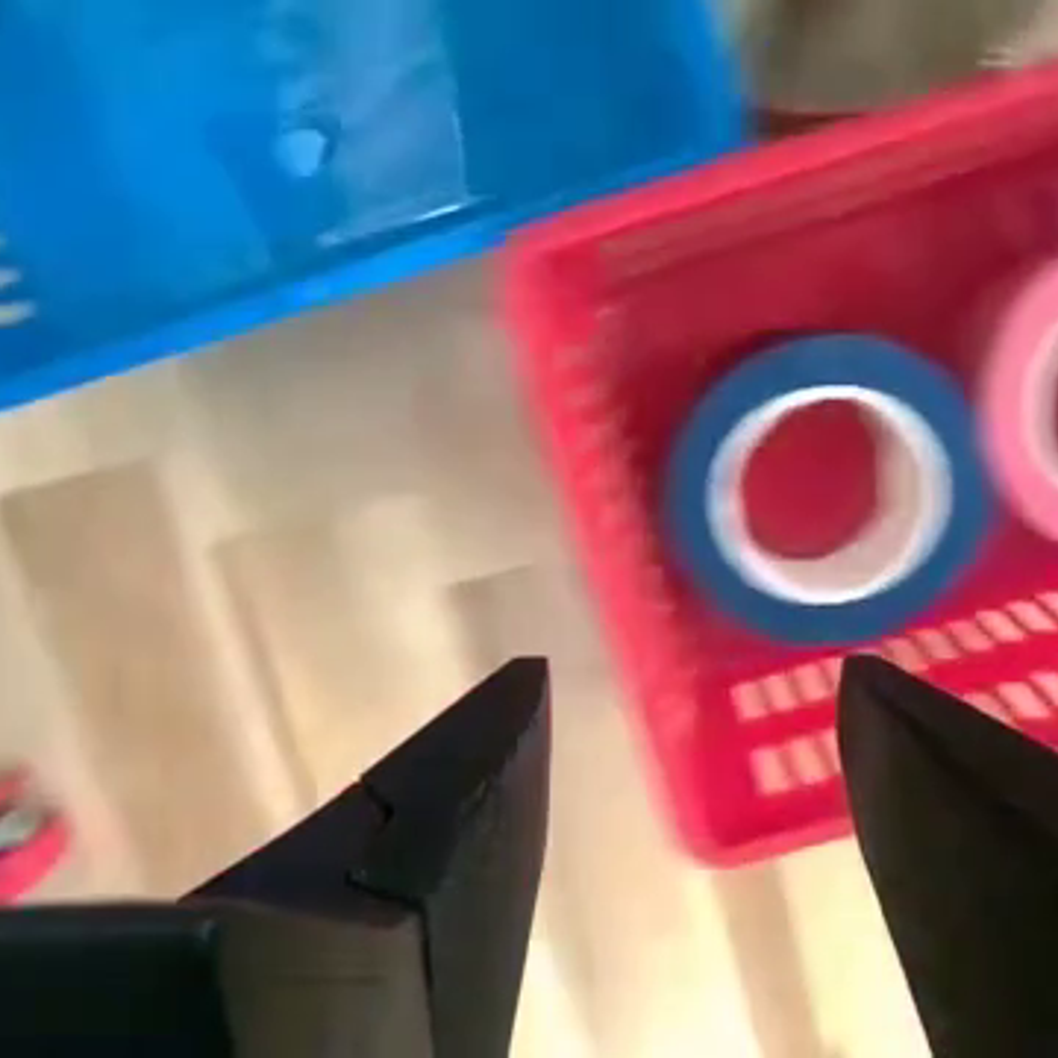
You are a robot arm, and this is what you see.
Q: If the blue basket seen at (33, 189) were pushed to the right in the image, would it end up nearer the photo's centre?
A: Yes
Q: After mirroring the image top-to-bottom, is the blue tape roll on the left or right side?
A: Right
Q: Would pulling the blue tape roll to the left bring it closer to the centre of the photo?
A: Yes
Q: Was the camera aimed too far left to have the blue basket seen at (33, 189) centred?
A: No
